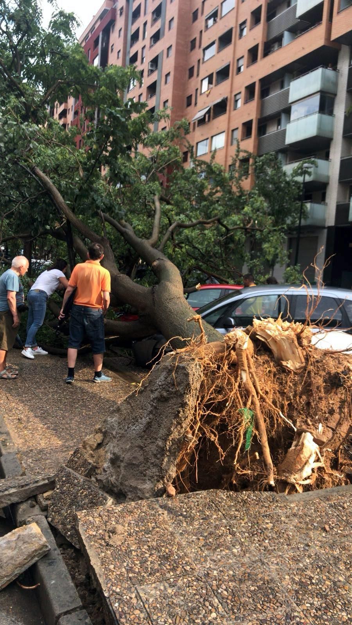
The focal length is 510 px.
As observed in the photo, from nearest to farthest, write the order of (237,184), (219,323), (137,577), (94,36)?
(137,577) → (219,323) → (237,184) → (94,36)

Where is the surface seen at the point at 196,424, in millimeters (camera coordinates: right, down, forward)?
(136, 745, 3352)

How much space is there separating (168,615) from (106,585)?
1.05ft

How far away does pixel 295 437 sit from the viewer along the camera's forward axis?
3.73 metres

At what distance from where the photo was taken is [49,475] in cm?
388

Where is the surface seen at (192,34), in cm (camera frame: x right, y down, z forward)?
(144, -2410, 4384)

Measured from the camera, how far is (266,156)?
2670 cm

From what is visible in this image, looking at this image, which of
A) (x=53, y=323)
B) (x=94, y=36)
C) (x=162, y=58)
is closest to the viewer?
(x=53, y=323)

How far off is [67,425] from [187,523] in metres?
2.95

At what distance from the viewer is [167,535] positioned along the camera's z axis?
272 cm

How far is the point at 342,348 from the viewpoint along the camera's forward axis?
18.5ft

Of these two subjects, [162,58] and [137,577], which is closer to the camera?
[137,577]

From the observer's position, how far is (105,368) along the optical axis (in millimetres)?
9117

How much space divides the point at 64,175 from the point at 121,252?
2.01 m

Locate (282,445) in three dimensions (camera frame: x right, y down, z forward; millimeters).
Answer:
(814, 1015, 3863)

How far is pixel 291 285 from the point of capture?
311 inches

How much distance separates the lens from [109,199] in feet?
31.4

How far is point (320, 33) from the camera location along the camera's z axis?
88.8 feet

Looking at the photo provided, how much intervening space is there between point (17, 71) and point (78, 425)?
10507 millimetres

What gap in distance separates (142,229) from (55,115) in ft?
192

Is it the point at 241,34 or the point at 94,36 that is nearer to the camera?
the point at 241,34

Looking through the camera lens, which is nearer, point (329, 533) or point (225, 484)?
point (329, 533)

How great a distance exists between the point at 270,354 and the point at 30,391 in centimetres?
413
